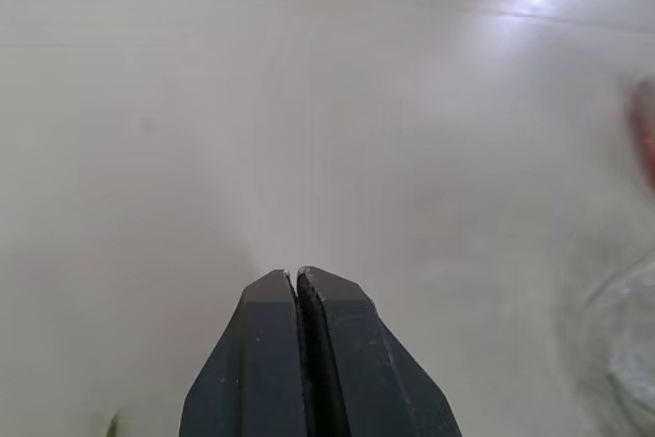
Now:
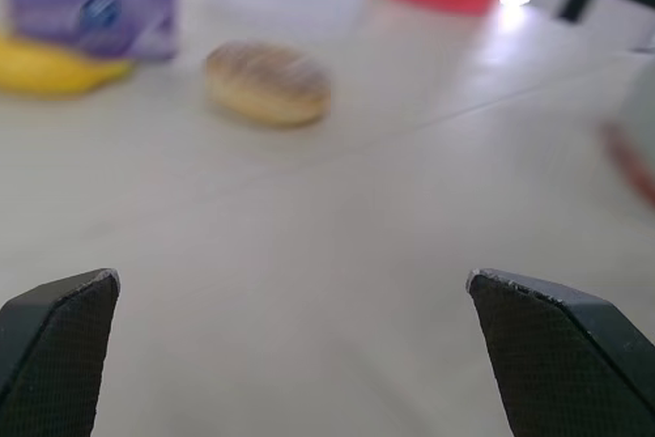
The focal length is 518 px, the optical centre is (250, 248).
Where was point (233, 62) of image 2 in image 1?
out of view
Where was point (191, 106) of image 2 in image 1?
out of view
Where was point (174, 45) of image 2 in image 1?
out of view
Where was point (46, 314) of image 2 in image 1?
on the gripper
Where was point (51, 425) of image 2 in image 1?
on the gripper
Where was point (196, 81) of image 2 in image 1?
out of view
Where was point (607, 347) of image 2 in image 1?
on the gripper
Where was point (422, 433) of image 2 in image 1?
hidden
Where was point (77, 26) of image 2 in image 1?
out of view
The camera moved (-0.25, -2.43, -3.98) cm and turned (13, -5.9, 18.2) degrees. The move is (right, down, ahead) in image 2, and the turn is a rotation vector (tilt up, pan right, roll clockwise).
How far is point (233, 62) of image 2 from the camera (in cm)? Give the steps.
Match in image 1: out of view, so can't triangulate
Depth by eye ≈ 35.2 cm
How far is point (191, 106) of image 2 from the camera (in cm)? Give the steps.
Match in image 1: out of view, so can't triangulate
Depth by eye ≈ 33.3 cm
